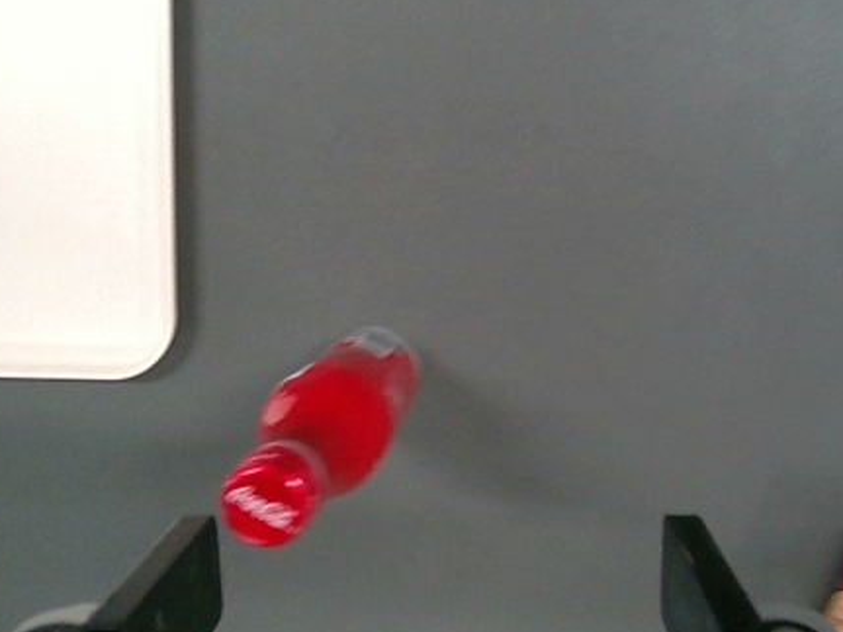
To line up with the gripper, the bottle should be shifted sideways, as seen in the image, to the right.
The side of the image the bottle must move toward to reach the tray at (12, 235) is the left.
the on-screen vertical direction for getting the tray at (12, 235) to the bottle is down
